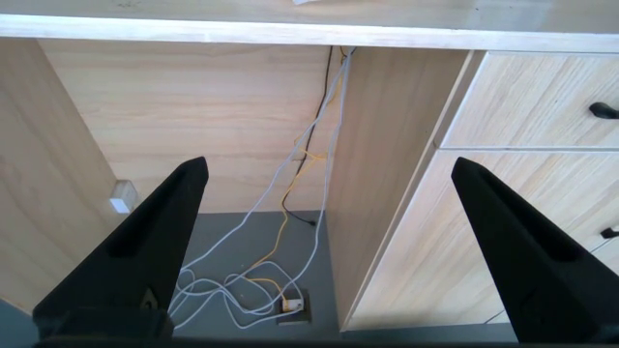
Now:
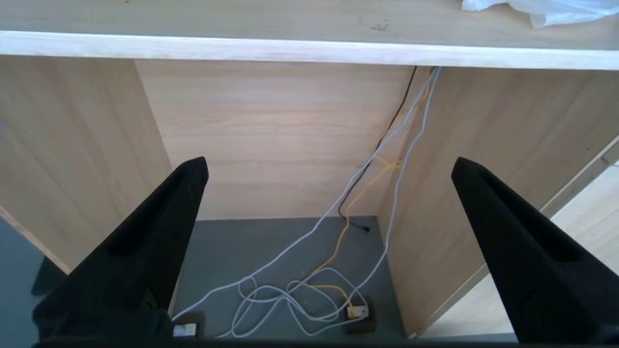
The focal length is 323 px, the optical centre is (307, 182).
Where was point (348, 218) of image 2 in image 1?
[295, 213]
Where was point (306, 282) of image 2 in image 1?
[244, 276]
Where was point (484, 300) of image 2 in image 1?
[391, 289]
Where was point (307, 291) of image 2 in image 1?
[244, 284]
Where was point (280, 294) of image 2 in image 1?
[217, 287]
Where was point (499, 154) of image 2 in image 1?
[384, 142]
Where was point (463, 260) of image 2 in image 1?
[366, 251]
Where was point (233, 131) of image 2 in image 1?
[161, 124]
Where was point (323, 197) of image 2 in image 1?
[266, 191]
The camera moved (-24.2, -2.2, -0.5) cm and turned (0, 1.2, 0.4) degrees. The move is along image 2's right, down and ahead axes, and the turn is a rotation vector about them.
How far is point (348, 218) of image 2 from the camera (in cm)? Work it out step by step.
Same point in image 1: (295, 213)
Lens distortion: small
With the camera's turn undone = (295, 213) rotated by (0, -1.2, -0.4) degrees = (288, 213)
Shift in x = 288 − 348 = -60 px
Pixels from centre = 288 − 307 = -19 px
Depth = (focal length × move right − pixels from centre × move ahead) / shift = (323 × (-24.2) − (-19) × (-0.5)) / (-60) = (-7816.6 − 9.5) / (-60) = -7826.1 / (-60) = 130.4 cm
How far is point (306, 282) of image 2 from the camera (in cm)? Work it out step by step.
Same point in image 1: (244, 276)
Lens distortion: small
With the camera's turn undone = (244, 276) rotated by (0, -1.2, -0.4) degrees = (238, 277)
Shift in x = 238 − 306 = -68 px
Pixels from centre = 238 − 307 = -69 px
Depth = (focal length × move right − pixels from centre × move ahead) / shift = (323 × (-24.2) − (-69) × (-0.5)) / (-68) = (-7816.6 − 34.5) / (-68) = -7851.1 / (-68) = 115.5 cm
